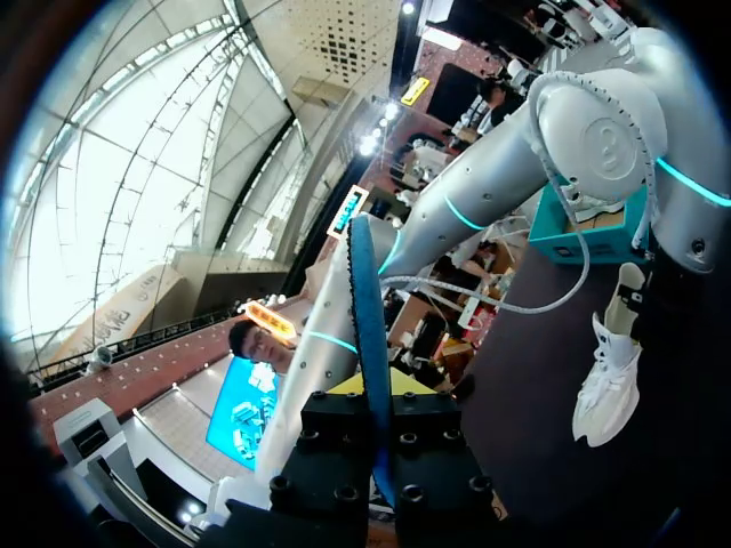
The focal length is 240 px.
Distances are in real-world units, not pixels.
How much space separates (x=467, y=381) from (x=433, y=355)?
1370 mm

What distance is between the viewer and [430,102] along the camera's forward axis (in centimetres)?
503.2

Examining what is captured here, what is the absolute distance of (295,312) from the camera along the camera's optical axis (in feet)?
20.881

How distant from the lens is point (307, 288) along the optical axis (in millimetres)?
7491

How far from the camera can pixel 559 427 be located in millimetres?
352

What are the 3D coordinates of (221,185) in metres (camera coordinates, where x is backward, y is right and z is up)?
(-4.137, -3.562, 2.111)

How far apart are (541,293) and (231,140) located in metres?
5.703

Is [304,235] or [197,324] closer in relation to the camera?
[197,324]

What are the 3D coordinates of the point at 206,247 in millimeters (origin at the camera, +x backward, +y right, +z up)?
(-4460, -4088, 787)

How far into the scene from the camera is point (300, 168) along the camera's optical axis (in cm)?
588.3

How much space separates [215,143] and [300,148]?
264.7 centimetres

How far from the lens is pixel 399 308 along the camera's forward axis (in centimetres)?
284.1

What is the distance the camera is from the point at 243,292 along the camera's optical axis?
587.2 centimetres

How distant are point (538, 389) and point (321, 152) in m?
6.744

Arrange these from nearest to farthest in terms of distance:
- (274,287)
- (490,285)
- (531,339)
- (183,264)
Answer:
(531,339), (490,285), (183,264), (274,287)

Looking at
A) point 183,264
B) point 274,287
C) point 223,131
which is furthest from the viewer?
point 274,287

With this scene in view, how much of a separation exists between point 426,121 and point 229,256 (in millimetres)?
6240

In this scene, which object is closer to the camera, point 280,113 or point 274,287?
point 280,113

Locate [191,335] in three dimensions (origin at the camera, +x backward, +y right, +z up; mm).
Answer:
(-2961, -3137, -889)

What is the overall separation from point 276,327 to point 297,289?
293.3 centimetres

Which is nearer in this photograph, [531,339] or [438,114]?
[531,339]

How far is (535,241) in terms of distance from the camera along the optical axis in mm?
596

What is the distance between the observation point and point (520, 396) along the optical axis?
53.5 cm
